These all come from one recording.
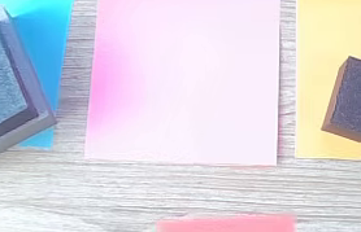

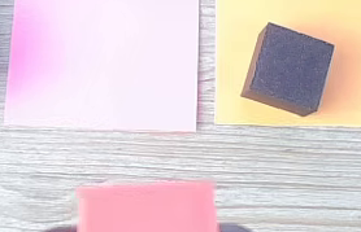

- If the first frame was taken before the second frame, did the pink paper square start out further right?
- yes
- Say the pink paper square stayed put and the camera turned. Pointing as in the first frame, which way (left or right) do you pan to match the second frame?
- right
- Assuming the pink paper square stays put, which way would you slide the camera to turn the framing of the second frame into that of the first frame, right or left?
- left
